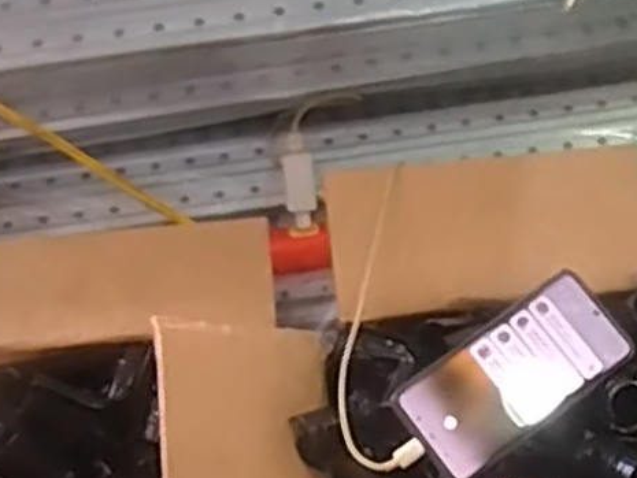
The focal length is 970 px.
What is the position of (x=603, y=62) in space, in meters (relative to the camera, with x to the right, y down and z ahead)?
(0.285, -0.177, 0.966)

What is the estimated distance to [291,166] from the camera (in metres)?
0.943

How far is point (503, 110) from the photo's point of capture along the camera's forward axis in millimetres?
1003

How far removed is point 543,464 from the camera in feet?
2.169

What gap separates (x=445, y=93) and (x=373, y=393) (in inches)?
17.14

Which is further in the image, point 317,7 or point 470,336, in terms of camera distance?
point 317,7

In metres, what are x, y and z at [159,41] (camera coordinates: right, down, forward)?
(-0.141, -0.175, 0.868)

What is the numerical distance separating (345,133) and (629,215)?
340 millimetres

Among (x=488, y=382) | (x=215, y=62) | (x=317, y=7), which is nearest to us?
(x=488, y=382)

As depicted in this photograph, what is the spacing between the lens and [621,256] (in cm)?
73.5

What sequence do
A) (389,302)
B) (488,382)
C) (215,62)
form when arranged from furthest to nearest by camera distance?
(215,62), (389,302), (488,382)

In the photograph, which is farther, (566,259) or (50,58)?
(50,58)

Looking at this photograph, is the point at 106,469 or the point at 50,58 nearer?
the point at 106,469

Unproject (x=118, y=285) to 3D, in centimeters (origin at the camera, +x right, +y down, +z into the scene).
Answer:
(-15.3, 3.6, 75.0)

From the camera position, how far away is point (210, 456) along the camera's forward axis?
636mm

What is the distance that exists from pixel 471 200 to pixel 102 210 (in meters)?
0.404

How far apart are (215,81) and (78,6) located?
14.8 centimetres

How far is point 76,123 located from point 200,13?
183mm

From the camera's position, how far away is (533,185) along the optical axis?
76.5cm

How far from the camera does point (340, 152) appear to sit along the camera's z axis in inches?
38.51

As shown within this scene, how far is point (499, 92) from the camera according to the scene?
1.023m

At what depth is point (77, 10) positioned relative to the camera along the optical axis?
0.871 meters

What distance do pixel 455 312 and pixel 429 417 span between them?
0.101 meters
